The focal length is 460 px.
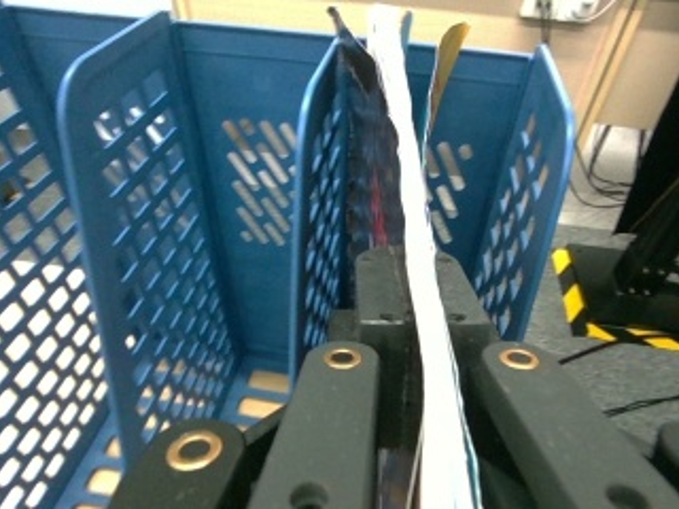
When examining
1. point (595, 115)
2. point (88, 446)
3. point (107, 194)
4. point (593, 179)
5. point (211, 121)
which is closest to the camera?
point (107, 194)

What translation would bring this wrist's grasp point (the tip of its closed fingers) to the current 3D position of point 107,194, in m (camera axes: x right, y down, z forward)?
(-0.106, -0.030, 0.074)

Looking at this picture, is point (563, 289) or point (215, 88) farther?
point (563, 289)

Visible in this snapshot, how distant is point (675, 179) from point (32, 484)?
128.3 centimetres

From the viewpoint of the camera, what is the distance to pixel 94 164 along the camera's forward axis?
176 millimetres

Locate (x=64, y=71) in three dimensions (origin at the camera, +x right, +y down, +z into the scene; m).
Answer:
(-0.139, -0.093, 0.240)

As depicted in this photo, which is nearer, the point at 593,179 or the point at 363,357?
the point at 363,357

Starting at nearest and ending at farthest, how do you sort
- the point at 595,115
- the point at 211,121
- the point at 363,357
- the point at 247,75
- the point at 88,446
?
the point at 363,357, the point at 247,75, the point at 211,121, the point at 88,446, the point at 595,115

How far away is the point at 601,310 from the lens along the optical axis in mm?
1198

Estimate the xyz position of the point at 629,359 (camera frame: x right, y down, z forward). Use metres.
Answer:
(0.726, 0.263, 1.113)

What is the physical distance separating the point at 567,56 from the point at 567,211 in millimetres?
534

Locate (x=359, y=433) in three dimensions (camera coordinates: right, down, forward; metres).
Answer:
(0.003, 0.022, 0.056)

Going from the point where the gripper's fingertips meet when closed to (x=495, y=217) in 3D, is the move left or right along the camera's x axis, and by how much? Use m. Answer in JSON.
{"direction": "right", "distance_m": 0.065}

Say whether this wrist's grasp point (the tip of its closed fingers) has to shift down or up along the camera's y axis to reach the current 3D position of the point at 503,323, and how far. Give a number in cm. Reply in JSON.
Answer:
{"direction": "down", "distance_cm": 2.2}

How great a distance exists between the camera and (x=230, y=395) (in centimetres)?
36.5

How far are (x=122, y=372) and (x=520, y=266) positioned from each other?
17.9cm

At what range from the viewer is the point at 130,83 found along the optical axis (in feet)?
0.622

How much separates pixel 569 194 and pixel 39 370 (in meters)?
1.610

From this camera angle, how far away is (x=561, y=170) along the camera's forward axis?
13.8 cm

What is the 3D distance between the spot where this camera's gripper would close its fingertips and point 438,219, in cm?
15.8

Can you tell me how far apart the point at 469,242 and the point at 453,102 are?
0.274ft

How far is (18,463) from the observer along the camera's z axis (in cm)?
28.0

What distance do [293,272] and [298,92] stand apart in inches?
4.13

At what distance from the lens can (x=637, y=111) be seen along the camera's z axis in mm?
1249

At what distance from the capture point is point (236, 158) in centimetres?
25.9

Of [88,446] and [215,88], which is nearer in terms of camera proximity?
[215,88]

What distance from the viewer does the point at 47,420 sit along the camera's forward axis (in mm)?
297
